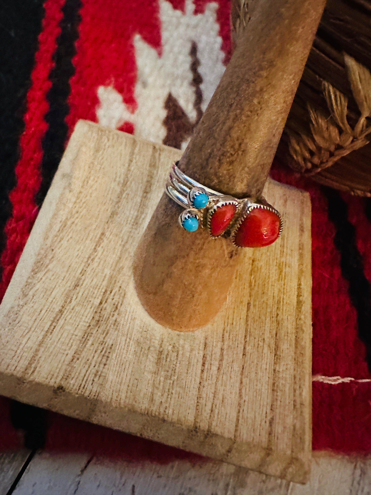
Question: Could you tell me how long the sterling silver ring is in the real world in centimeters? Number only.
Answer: 2.2

